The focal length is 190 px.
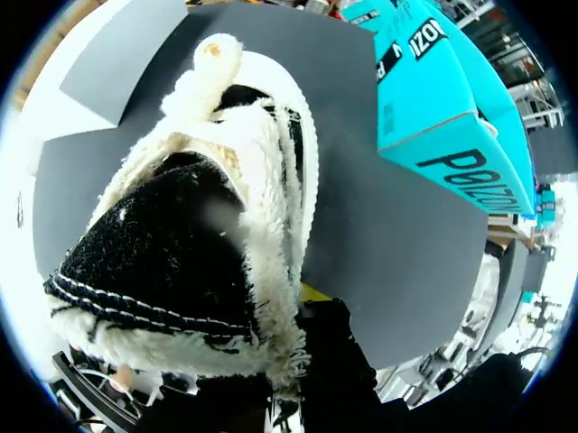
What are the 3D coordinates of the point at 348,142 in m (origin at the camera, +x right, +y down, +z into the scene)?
(0.076, -0.091, 0.223)

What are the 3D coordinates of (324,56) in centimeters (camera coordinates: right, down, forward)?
(5.7, -24.4, 21.8)

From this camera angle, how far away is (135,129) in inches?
7.25

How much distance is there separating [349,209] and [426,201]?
5.75 inches

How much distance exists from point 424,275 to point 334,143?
10.13 inches

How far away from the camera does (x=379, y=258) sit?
232mm

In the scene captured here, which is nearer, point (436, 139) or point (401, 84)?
point (436, 139)

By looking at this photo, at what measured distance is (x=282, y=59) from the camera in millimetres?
210

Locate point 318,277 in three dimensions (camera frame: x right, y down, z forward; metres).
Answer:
(0.037, 0.078, 0.220)

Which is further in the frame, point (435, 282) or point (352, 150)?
point (435, 282)

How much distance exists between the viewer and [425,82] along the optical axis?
0.400ft

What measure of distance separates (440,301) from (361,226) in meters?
0.266

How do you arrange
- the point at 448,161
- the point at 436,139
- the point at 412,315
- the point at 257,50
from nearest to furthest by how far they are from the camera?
the point at 436,139, the point at 448,161, the point at 257,50, the point at 412,315

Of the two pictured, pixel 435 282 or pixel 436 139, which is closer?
pixel 436 139

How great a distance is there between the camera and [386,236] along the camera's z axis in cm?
23.3

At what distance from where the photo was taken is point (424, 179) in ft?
0.792

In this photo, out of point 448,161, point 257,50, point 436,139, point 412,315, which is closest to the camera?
point 436,139

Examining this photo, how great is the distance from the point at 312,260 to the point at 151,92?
332 millimetres

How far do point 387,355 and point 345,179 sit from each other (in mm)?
328

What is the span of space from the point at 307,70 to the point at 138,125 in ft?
0.826

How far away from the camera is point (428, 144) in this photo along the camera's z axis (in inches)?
5.95

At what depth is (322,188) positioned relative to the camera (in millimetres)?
219

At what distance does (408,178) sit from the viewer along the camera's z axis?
9.32 inches
